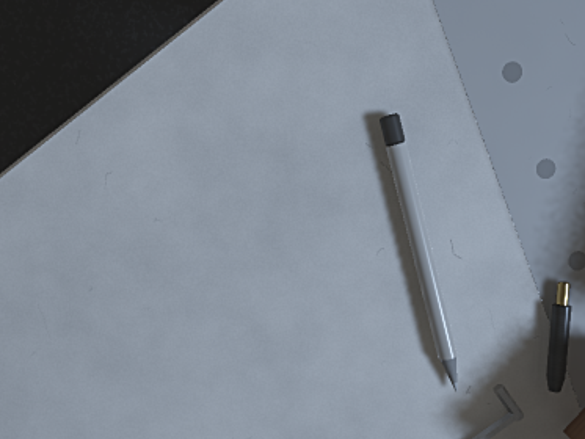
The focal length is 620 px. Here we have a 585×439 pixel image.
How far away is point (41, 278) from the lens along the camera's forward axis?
0.279m

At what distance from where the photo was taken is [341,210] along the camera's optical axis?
27.8 cm

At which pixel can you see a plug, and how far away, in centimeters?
[559, 339], 27.4 centimeters

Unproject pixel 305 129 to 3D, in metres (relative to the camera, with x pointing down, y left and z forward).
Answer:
(-0.039, -0.006, 0.275)

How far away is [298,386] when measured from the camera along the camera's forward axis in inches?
11.17

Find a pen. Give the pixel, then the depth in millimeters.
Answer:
(419,243), 270 millimeters

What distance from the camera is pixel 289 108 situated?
27.5 centimetres

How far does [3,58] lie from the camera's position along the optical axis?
0.891 metres

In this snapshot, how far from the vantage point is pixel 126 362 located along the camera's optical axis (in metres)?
0.282

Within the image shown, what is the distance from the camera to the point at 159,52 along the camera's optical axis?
27.3cm

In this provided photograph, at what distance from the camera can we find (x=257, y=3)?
0.271 meters

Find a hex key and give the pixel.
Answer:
(486, 433)

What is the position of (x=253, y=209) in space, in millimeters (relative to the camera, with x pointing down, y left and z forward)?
(-4, 17, 278)
